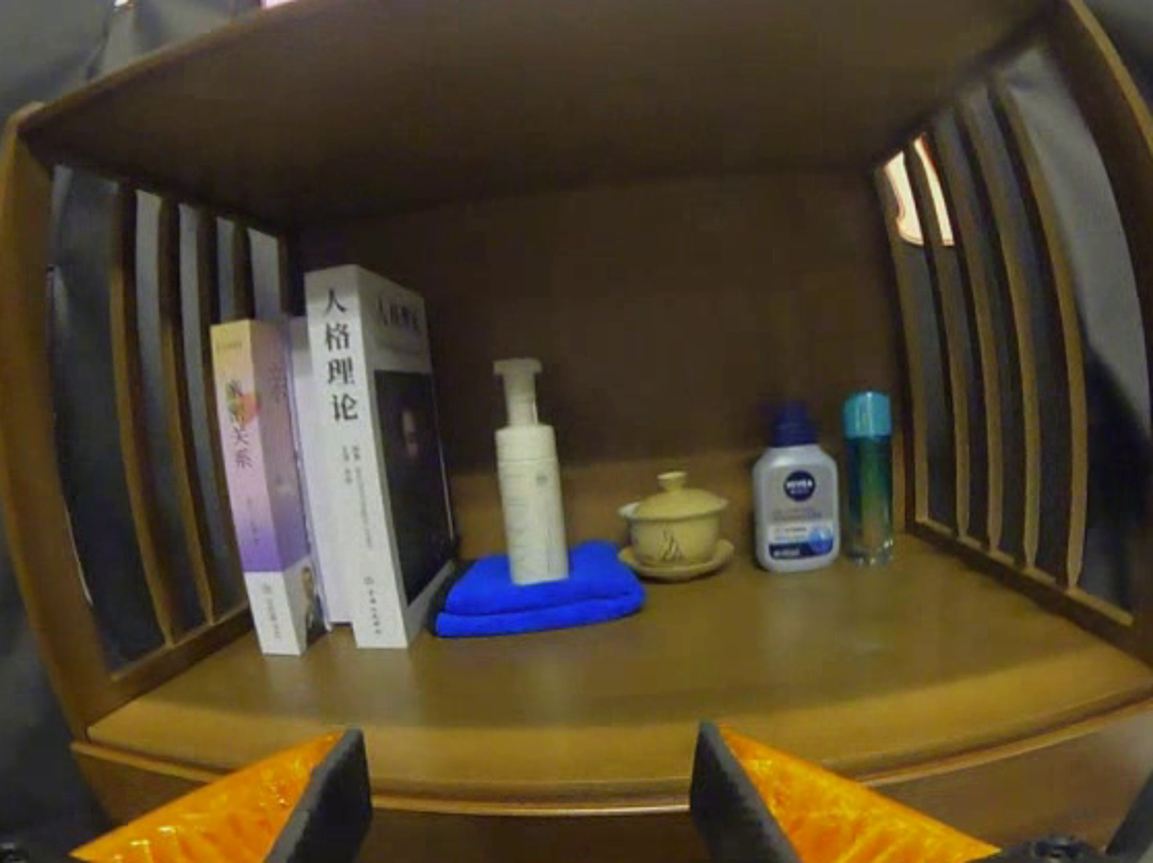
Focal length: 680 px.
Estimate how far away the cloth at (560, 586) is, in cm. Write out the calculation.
Real size ≈ 12.5 cm
Endpoints: (443, 603), (635, 576)
Size in pixels = √((635 − 443)² + (603 − 576)²) = 194 px
Depth = focal length × real size / size in pixels = 680 × 12.5 / 194 = 43.8 cm
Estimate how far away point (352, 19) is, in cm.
22.9
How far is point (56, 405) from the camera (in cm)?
83.1
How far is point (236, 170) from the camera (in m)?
0.384
